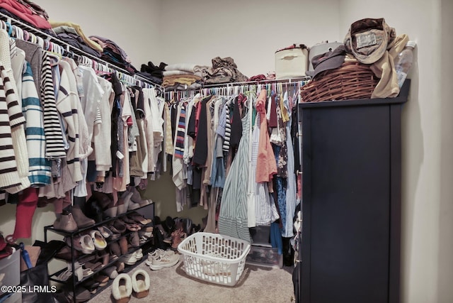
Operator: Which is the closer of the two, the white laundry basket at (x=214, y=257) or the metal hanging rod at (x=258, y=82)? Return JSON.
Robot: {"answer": "white laundry basket"}
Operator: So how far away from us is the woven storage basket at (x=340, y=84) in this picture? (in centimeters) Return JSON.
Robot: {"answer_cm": 134}
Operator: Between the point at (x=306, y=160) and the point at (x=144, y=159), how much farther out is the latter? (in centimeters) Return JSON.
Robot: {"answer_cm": 88}
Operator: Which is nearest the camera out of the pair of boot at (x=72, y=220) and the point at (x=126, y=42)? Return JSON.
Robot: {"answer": "pair of boot at (x=72, y=220)"}
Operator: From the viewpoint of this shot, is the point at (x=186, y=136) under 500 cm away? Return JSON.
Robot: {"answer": true}
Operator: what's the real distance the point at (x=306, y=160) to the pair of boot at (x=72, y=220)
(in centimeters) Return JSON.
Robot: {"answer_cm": 174}
